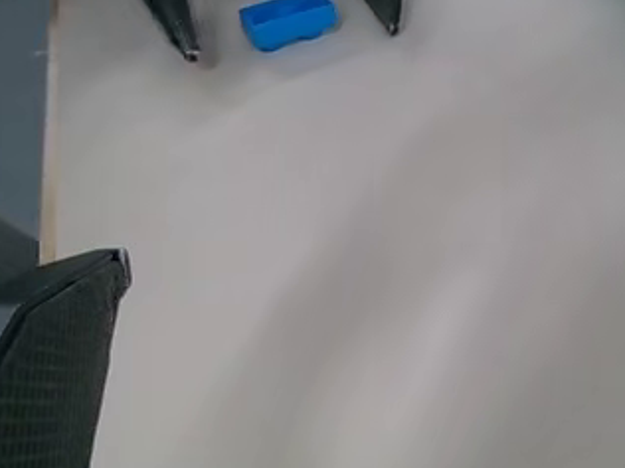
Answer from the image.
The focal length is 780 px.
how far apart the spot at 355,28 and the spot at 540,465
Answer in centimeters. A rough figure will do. around 19 centimeters
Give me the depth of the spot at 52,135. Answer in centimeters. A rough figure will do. around 26 centimeters
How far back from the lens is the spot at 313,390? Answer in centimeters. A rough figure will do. around 19 centimeters
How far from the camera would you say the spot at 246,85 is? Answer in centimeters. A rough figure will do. around 28 centimeters
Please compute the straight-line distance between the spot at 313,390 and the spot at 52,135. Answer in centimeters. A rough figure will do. around 14 centimeters
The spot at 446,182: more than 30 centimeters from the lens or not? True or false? false
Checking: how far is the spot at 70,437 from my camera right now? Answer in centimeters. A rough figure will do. around 8 centimeters
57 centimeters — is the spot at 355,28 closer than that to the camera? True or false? true
